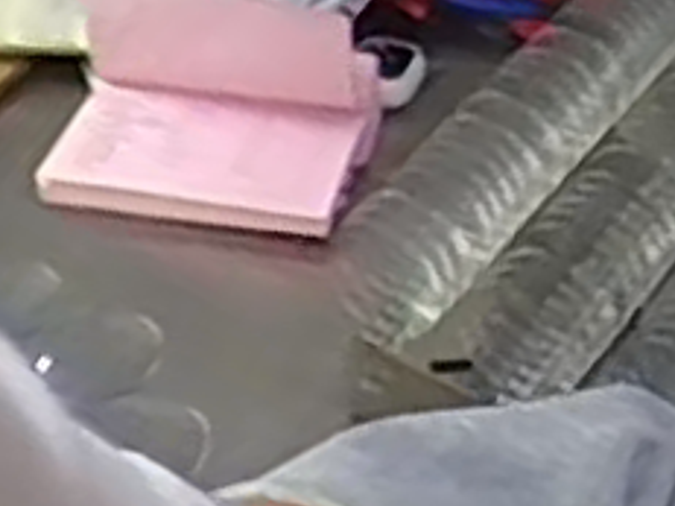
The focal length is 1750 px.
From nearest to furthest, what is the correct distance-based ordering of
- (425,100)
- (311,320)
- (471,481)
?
1. (471,481)
2. (311,320)
3. (425,100)

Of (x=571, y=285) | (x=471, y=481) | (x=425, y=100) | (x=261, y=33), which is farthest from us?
(x=425, y=100)

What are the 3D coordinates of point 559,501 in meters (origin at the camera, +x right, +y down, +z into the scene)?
(0.040, 0.045, 0.317)

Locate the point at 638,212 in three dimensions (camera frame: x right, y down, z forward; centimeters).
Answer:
(15.1, -2.1, 87.0)

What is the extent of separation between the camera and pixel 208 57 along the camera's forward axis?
1.075m

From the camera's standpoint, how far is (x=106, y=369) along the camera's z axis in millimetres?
951

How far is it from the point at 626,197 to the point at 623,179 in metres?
0.011

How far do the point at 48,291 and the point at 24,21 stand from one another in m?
0.233

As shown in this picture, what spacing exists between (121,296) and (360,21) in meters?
0.282

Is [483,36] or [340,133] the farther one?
[483,36]

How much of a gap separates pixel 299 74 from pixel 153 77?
0.098 m

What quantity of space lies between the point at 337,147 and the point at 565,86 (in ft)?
0.550

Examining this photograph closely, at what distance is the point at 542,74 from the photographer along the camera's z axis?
0.952 metres

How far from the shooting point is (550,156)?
908 millimetres

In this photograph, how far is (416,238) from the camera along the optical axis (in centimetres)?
85.8

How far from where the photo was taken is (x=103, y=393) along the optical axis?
0.940 metres

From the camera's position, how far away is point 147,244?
1024mm

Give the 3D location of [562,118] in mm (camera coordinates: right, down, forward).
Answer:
(121, -72, 932)

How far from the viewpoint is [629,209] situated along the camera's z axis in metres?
0.870

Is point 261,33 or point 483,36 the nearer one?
point 261,33

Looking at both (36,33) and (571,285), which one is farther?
(36,33)

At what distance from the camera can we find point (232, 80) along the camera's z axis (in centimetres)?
107.9

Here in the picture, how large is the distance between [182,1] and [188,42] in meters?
0.030
